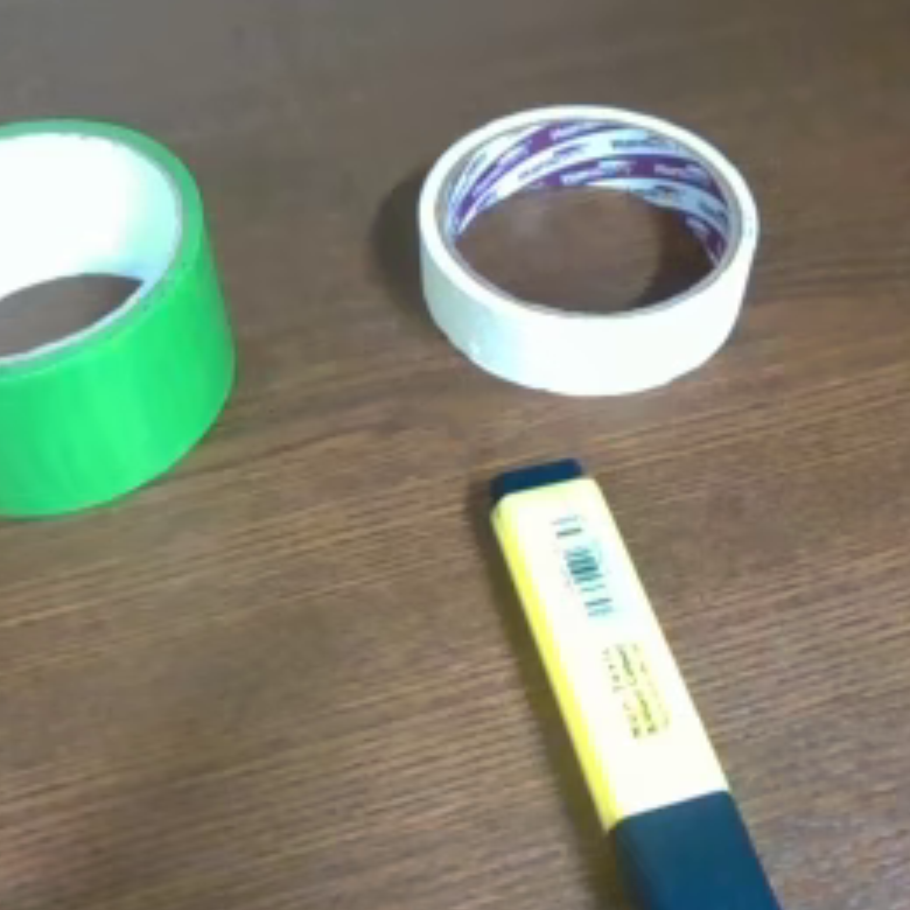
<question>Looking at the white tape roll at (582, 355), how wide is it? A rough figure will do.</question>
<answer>8 cm</answer>
